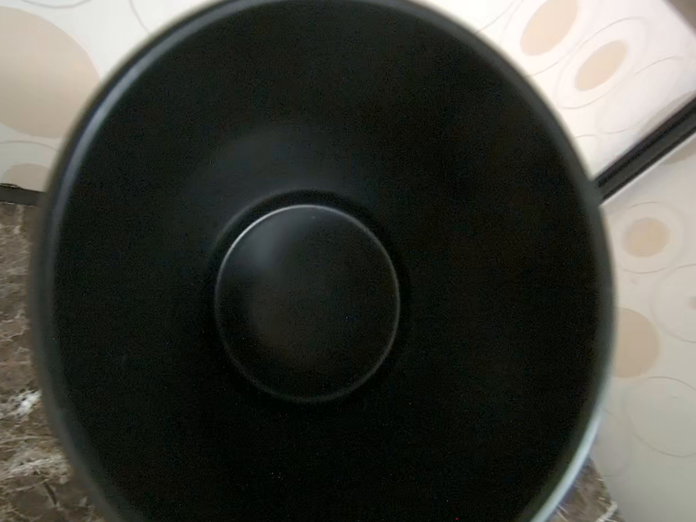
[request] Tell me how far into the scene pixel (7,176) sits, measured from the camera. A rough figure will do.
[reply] It's roughly 14 inches from the lens.
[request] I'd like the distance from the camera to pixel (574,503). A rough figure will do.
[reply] Roughly 20 inches.
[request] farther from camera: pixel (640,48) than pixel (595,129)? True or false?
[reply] False
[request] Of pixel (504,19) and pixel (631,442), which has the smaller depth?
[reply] Pixel (504,19) is closer to the camera.
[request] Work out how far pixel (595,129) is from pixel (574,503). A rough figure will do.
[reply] I'd say 19 inches.
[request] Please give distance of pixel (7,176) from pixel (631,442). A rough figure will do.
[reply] approx 35 inches
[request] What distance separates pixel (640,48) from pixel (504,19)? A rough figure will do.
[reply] My estimate is 8 inches.
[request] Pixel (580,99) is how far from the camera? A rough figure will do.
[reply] 21 inches.
